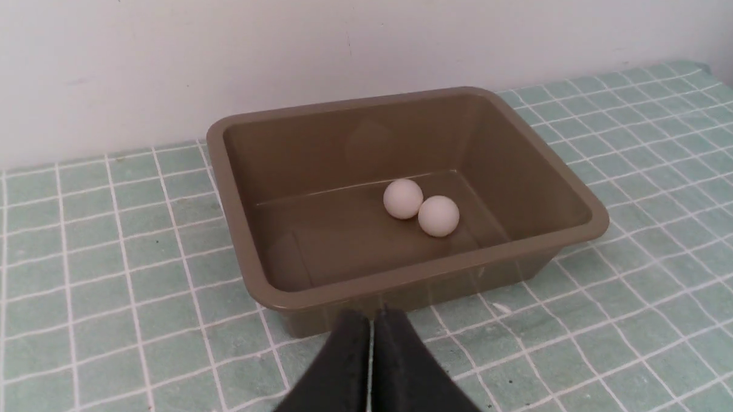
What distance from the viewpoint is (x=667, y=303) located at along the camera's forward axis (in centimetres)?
51.5

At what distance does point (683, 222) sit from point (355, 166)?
0.365 metres

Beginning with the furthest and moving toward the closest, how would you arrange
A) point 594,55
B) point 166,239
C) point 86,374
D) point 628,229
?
point 594,55 → point 628,229 → point 166,239 → point 86,374

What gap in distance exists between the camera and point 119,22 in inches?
19.67

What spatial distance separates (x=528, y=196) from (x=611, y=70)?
1.414 ft

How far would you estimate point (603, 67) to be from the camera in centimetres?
83.0

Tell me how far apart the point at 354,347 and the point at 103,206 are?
19.83 inches

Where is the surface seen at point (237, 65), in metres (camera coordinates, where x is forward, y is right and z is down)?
(0.577, -0.136, -0.148)

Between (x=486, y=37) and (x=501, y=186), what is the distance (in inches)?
9.25

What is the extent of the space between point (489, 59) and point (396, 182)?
27.8cm

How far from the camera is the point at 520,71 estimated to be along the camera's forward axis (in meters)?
0.763

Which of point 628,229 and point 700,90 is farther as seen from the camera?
point 700,90

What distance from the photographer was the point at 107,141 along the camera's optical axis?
577 mm

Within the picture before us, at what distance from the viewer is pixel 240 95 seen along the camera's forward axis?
0.604 metres

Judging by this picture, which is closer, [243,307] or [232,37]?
[243,307]

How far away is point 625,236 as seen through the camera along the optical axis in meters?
0.578

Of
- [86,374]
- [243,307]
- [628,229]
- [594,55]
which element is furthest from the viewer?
[594,55]

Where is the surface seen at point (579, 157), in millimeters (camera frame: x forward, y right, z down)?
(675, 259, -59)

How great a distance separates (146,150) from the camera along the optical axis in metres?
0.595

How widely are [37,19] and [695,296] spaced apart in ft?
2.118

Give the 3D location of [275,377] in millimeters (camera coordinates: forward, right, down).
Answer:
(418, -70, 131)

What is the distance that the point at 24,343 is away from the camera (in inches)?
16.37

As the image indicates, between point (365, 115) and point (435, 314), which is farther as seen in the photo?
point (365, 115)
